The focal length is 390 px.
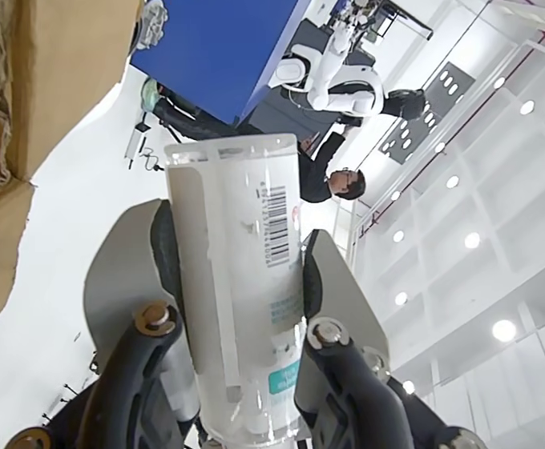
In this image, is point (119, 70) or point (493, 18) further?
point (493, 18)

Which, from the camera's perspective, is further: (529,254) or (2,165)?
(529,254)

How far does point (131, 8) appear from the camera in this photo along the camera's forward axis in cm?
19.8

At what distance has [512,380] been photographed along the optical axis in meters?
6.16

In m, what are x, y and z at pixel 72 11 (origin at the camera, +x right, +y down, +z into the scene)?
(-0.075, -0.081, 0.140)

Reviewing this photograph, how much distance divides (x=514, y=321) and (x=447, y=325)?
112.5cm

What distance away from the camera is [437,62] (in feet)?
30.62

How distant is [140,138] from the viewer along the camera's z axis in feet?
9.57

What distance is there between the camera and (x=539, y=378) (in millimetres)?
5837

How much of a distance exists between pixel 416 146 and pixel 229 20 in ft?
32.78

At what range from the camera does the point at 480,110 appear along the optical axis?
30.951ft

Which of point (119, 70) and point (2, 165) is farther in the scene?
point (119, 70)

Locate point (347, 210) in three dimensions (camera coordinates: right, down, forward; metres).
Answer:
(1.977, -0.352, 10.401)

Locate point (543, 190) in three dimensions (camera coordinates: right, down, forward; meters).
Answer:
(4.855, -0.603, 7.098)

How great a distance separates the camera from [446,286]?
7964mm

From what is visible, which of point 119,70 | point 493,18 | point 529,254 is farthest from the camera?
point 493,18

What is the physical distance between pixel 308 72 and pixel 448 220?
730.4 cm

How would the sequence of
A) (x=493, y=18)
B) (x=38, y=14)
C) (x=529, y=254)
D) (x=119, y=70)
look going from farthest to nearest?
1. (x=493, y=18)
2. (x=529, y=254)
3. (x=119, y=70)
4. (x=38, y=14)

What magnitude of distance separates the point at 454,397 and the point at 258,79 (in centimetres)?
751.2

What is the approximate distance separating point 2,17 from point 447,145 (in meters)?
10.82

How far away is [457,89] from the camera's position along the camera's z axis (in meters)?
9.50

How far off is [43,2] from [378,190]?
35.701 feet

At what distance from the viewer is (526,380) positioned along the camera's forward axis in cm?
596.8
